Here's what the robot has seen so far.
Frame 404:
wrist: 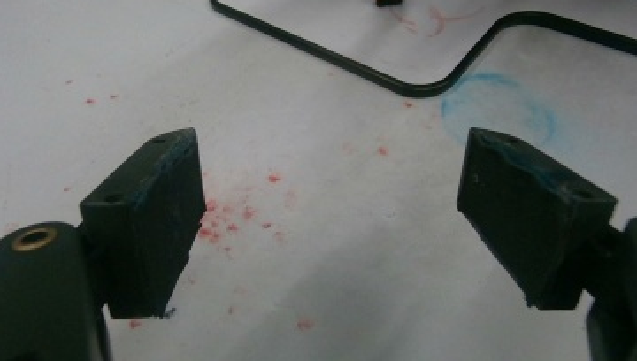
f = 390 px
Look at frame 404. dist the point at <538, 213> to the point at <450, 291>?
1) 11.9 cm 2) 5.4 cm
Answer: 2
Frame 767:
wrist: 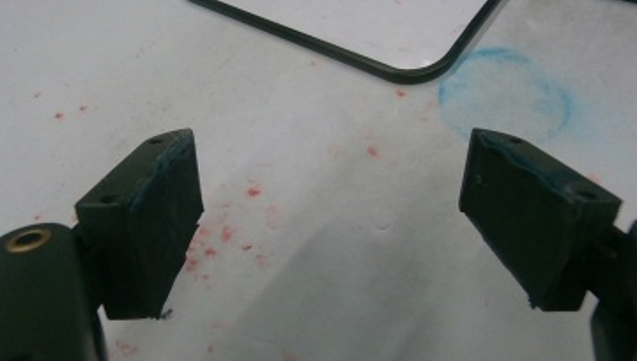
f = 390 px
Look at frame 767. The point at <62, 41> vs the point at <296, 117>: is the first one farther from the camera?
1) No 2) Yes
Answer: 2
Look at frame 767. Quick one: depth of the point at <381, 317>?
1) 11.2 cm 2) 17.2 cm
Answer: 1
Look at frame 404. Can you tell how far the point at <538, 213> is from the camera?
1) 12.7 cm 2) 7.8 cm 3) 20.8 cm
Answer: 2
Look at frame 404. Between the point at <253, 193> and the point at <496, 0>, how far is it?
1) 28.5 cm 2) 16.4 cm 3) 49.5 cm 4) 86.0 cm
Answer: 2
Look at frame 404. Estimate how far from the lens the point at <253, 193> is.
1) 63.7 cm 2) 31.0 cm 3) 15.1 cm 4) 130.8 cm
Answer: 3
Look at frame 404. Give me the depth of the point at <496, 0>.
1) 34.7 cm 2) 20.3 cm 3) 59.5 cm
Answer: 2
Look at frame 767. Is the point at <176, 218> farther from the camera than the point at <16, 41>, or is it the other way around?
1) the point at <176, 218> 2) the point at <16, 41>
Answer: 2
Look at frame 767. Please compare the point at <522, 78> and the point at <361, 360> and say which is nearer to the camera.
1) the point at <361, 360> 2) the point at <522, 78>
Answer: 1
